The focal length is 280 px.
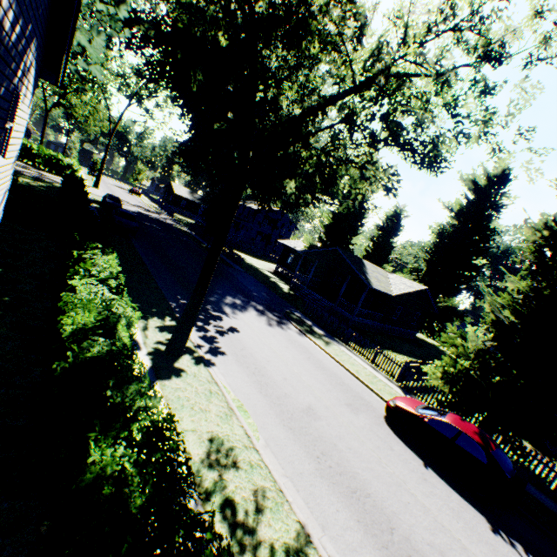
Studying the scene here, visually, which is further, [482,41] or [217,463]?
[482,41]

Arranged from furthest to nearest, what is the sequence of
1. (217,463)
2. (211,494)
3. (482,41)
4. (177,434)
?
(482,41), (217,463), (211,494), (177,434)

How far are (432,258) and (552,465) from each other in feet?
98.2

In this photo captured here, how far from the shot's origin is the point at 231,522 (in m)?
5.33

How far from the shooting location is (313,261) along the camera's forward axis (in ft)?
129

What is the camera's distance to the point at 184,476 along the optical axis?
4000 millimetres

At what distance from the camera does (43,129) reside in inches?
1997

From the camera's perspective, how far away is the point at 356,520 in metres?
6.66

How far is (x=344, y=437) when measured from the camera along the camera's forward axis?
963 centimetres

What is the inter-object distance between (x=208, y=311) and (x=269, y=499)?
10623mm

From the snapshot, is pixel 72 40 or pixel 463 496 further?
pixel 463 496

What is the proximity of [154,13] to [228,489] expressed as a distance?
40189 mm

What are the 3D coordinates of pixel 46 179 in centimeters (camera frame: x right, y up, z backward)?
(-2930, 1248, -3519)

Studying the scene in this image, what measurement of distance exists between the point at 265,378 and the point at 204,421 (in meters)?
3.98

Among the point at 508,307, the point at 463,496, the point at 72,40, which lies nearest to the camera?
the point at 72,40

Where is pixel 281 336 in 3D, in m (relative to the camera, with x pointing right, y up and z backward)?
(0.18, -3.46, -16.64)

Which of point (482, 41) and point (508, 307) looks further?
point (508, 307)

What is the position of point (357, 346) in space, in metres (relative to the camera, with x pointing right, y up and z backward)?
(5.56, -4.82, -19.66)

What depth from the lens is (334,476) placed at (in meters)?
7.73

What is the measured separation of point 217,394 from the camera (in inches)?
346

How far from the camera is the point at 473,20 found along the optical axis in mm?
8094

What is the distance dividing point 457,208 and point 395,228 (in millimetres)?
9544

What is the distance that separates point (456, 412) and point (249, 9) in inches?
720
